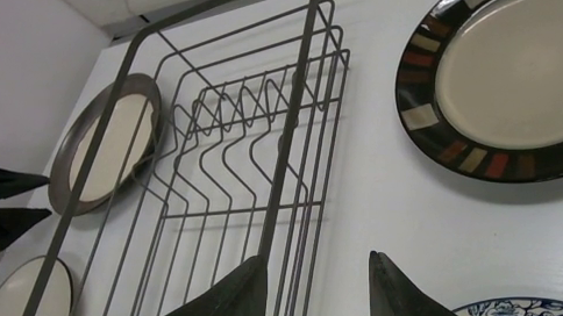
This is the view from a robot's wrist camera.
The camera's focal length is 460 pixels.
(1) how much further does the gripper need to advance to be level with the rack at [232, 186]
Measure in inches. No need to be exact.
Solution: Around 10 inches
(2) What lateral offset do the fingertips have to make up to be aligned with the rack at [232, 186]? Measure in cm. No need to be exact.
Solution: 10 centimeters left
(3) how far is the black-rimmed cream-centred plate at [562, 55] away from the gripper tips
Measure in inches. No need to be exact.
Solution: Around 12 inches
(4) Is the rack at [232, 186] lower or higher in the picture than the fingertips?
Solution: Higher
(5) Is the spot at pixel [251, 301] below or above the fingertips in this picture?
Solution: Below
